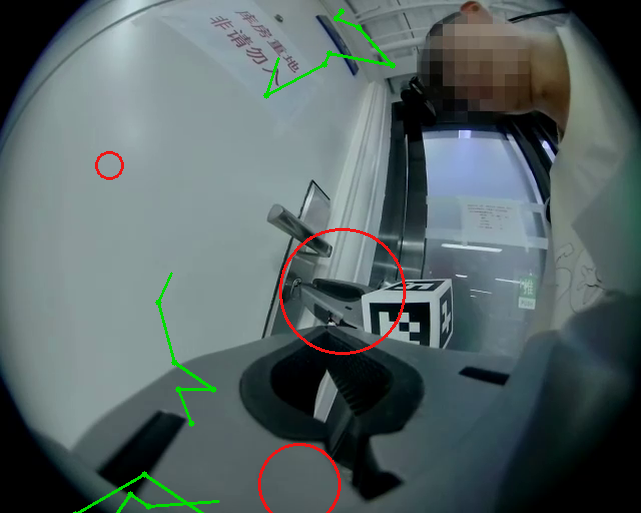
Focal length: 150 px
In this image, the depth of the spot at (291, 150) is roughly 0.231 m.
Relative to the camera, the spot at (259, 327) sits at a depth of 0.217 m.
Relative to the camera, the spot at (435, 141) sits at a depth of 0.701 m.
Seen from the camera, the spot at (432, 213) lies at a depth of 0.605 m.
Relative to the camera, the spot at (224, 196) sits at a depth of 0.159 m.
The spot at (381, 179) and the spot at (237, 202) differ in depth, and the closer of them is the spot at (237, 202).
